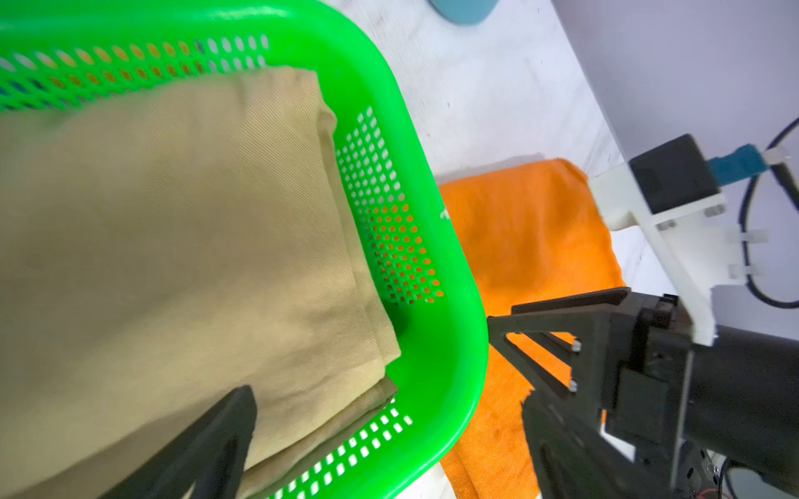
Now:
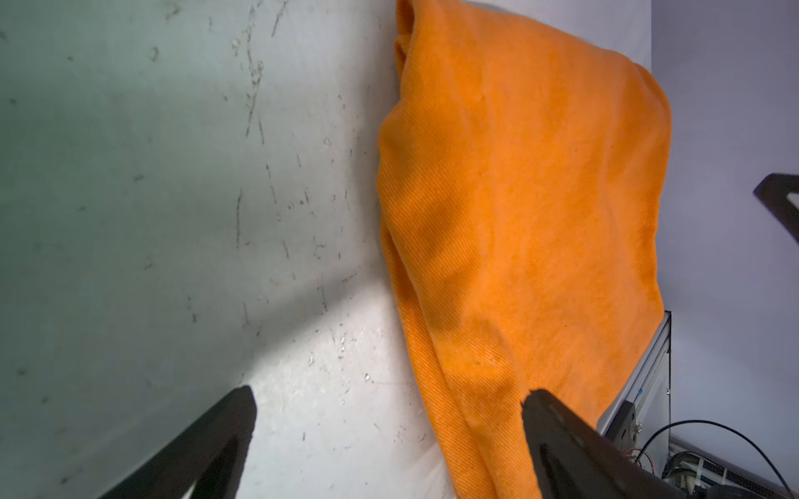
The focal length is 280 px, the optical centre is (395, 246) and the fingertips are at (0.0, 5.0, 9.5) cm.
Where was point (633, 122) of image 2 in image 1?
[562, 204]
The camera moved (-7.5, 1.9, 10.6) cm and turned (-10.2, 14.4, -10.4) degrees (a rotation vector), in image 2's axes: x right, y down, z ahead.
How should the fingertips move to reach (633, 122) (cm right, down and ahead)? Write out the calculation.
In image 1: (562, 204)
Lens distortion: small
Without the rotation = (562, 204) rotated by (10.2, -14.4, 10.4) degrees = (490, 182)
Parallax in x = 490 - 633 = -143 px
Pixels from centre = 490 - 395 = 95 px
Depth = (focal length * move right - pixels from centre * move ahead) / parallax = (280 * (-7.5) - 95 * 10.6) / (-143) = (-2100 - 1007) / (-143) = -3107 / (-143) = 21.7 cm
Right of the camera ~ 18.5 cm
Down from the camera ~ -9.0 cm
From the fingertips = (right, down, depth) - fingertips = (18.5, -9.0, 21.7) - (0.0, 5.0, 9.5) = (18.5, -14.0, 12.2) cm
Between the fingers? no
